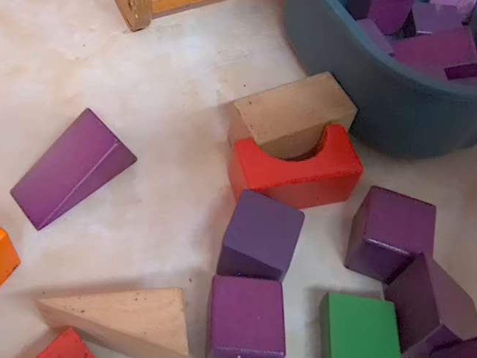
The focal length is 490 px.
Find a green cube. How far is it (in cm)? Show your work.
Location: (359, 319)
Endpoints: (324, 341), (398, 339)
Span in the image = sqrt((398 - 324)^2 + (341 - 339)^2) = 74 px
True span: about 3.1 cm
Depth = focal length * true span / span in the image = 490 * 3.1 / 74 = 20.5 cm
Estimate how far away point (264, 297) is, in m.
0.198
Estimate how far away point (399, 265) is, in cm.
21.9
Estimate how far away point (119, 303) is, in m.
0.195
